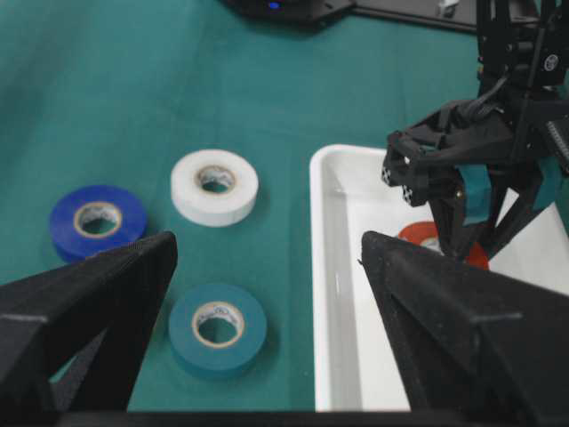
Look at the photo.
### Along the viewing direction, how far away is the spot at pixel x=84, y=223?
about 465 millimeters

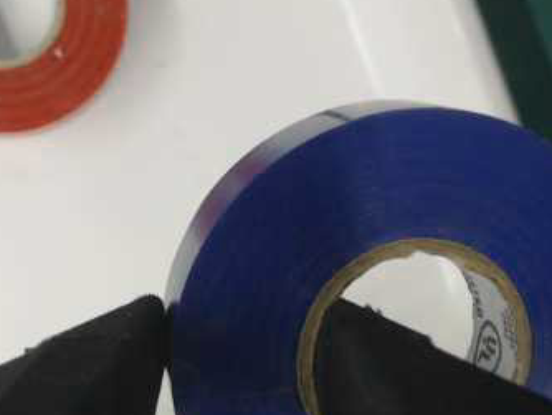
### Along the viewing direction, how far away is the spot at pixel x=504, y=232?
about 147 millimeters

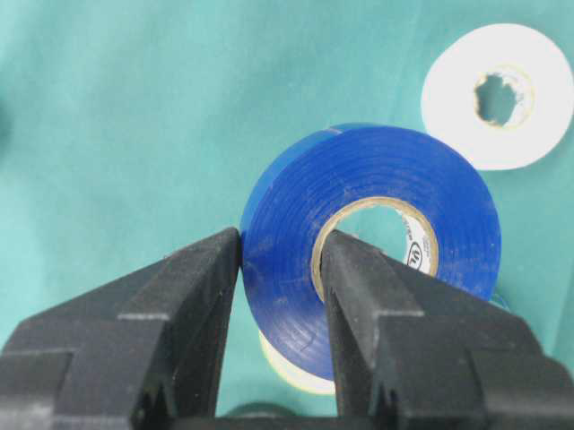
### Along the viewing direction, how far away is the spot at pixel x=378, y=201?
about 147 millimeters

